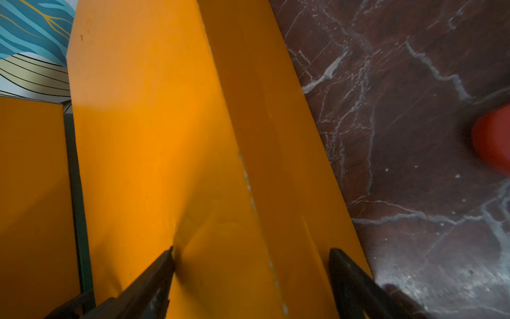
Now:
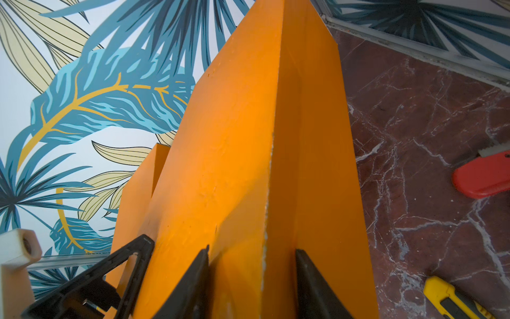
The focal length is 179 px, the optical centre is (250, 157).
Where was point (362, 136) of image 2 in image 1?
[311, 43]
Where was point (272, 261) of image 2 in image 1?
moved
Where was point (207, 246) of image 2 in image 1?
moved
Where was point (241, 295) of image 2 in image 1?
moved
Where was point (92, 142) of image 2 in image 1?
out of view
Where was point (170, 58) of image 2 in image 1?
out of view
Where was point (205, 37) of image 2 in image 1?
out of view
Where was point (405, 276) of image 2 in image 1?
hidden
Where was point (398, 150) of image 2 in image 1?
[371, 71]
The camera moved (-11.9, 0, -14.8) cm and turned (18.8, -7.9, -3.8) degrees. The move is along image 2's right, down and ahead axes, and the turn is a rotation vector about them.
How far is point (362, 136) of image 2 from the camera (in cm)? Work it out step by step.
Match in image 1: (311, 43)
Lens distortion: small, but non-square pixels can throw off triangulation
Estimated depth ≈ 32.3 cm
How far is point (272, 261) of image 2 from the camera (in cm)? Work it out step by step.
Match in image 1: it moved, so can't triangulate
Estimated depth ≈ 7.4 cm
